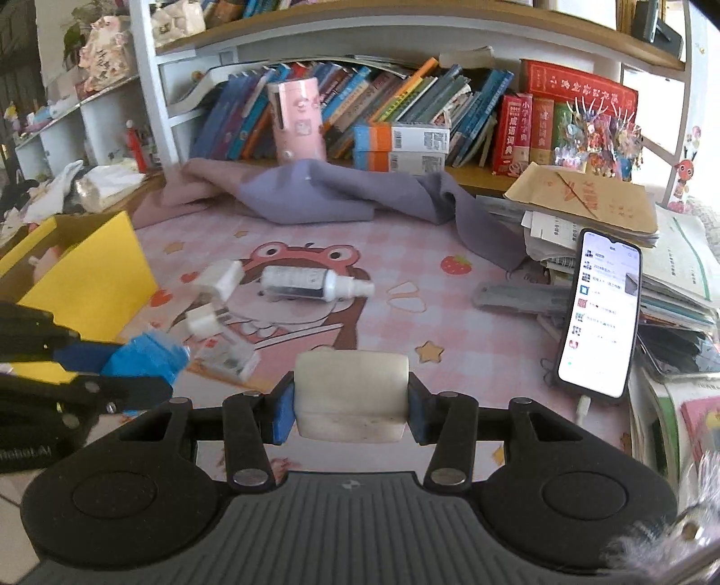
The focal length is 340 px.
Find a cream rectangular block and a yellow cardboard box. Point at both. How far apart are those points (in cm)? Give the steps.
Cream rectangular block: pixel (350, 394), depth ~ 12.3 cm
Yellow cardboard box: pixel (90, 279), depth ~ 27.8 cm
Offset across the image ~ 28.2 cm
Depth offset = 27.8 - 12.3 = 15.5 cm
Straight-line distance = sqrt(offset across the image**2 + depth offset**2) = sqrt(28.2**2 + 15.5**2) = 32.2 cm
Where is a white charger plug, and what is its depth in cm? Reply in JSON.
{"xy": [220, 279], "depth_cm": 34.7}
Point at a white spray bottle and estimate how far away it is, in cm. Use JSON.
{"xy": [314, 283], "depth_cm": 32.6}
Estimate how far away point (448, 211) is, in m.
0.444
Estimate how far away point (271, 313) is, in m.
0.338
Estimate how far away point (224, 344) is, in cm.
28.9
